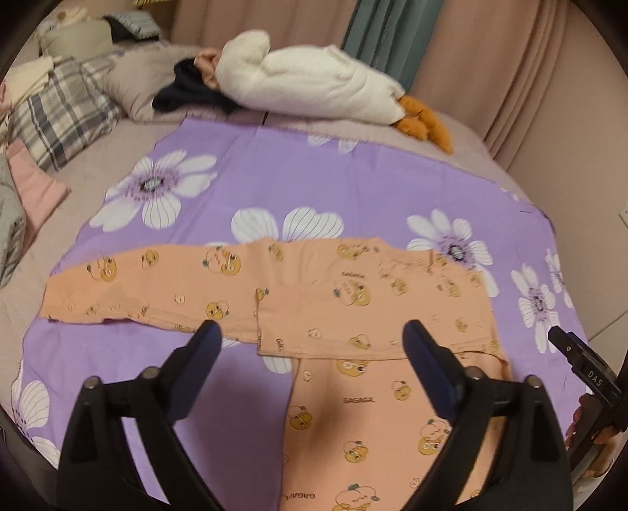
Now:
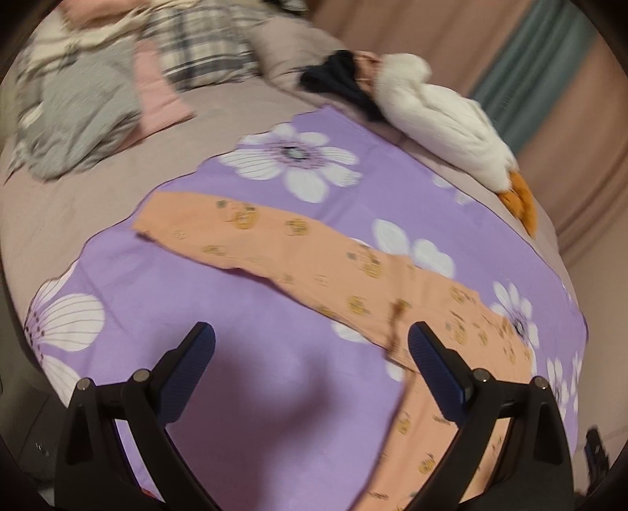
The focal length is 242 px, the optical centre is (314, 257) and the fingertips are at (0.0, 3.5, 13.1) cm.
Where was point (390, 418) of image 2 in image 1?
[285, 415]
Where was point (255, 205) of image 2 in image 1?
[114, 255]
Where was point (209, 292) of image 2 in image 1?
[97, 346]
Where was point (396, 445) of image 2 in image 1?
[296, 442]
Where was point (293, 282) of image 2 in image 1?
[147, 313]
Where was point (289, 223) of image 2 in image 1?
[143, 257]
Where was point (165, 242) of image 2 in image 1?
[63, 318]
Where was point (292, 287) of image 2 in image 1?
[147, 318]
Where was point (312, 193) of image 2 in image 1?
[166, 217]
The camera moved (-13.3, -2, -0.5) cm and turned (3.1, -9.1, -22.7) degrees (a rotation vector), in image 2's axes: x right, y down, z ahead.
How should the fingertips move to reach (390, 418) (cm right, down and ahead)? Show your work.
Match in image 1: (285, 415)
Lens distortion: too large to triangulate
Depth by eye ≈ 19.7 cm
Right of the camera ≈ 7.7 cm
Down from the camera ≈ 16.4 cm
Offset = (right, down, depth) − fingertips = (7.7, 16.4, 19.7) − (0.0, 3.5, 13.1) = (7.7, 12.9, 6.6) cm
Between the fingers? no
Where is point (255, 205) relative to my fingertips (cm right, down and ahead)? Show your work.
Match in image 1: (114, 255)
Lens distortion: too large to triangulate
Depth by eye ≈ 27.9 cm
Right of the camera ≈ -7.1 cm
Down from the camera ≈ -6.2 cm
Offset = (right, down, depth) − fingertips = (-7.1, -6.2, 27.9) − (0.0, 3.5, 13.1) = (-7.1, -9.7, 14.8) cm
Between the fingers? no
